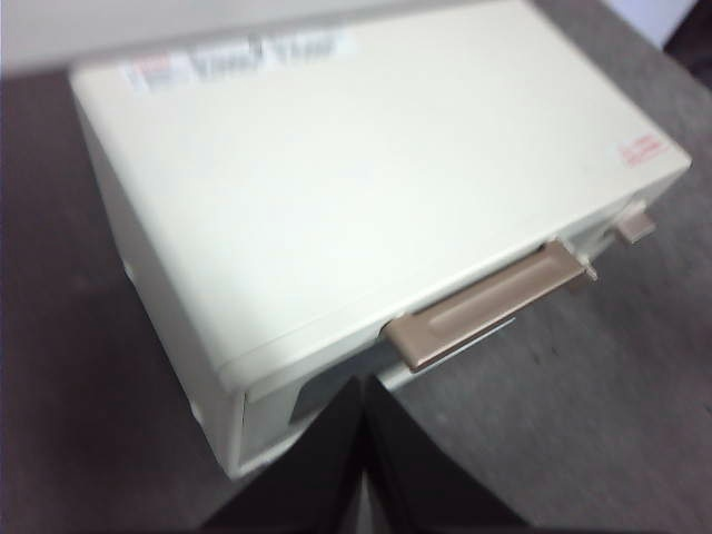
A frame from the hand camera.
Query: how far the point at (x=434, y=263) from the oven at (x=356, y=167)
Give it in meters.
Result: 0.072 metres
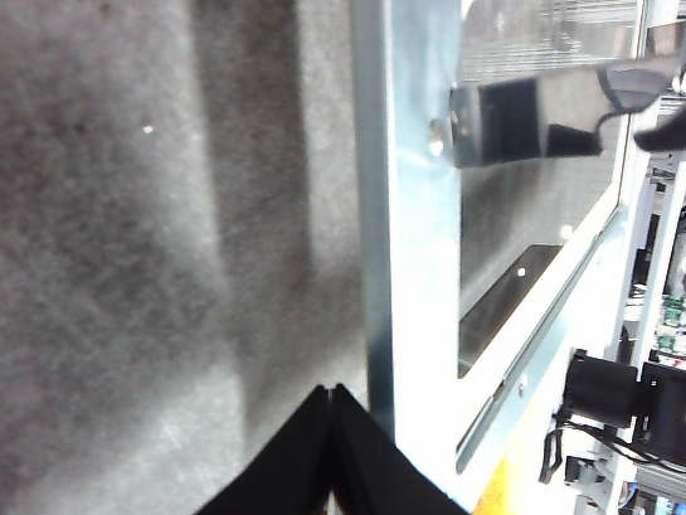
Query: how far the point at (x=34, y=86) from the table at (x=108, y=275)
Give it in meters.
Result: 0.034 metres
